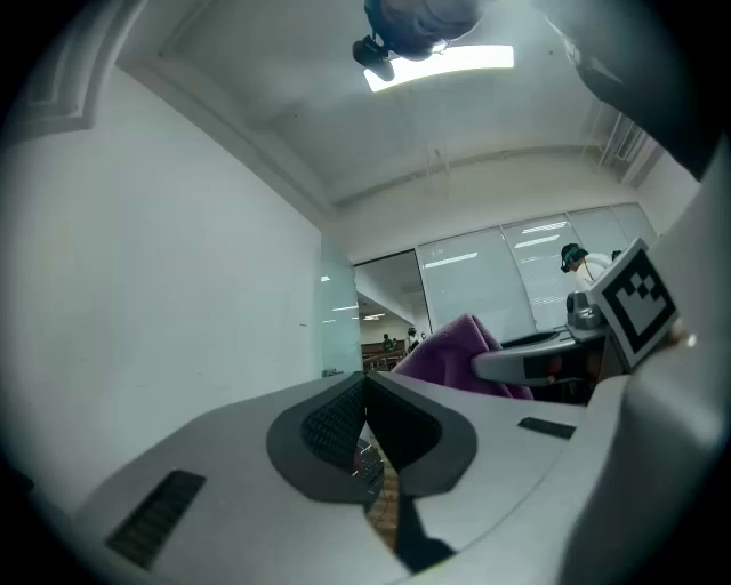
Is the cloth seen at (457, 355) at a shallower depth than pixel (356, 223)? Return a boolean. true
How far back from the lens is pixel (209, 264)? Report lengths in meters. approx. 0.730 m
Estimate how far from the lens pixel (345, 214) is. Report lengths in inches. approx. 102.0 in
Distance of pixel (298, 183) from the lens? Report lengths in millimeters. approx. 1658 mm
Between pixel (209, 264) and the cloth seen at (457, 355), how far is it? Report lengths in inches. approx. 43.5 in
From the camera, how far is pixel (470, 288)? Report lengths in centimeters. approx. 172.5 cm
